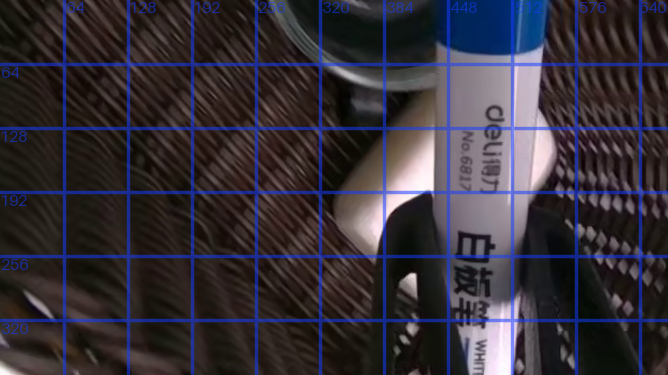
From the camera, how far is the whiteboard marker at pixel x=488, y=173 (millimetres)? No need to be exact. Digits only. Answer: 112
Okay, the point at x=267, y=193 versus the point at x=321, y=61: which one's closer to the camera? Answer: point at x=321, y=61
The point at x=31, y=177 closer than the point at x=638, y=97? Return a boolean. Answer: True
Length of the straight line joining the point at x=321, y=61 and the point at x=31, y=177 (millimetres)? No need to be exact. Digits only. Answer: 81
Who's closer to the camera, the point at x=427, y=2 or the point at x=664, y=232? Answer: point at x=427, y=2
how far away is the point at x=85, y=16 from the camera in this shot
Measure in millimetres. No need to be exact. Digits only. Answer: 203
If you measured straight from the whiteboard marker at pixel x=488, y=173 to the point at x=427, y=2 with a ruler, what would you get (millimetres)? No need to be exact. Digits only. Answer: 122
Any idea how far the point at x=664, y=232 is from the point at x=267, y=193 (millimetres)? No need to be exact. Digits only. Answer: 160
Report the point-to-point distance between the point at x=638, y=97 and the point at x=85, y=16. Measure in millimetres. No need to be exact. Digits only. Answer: 185
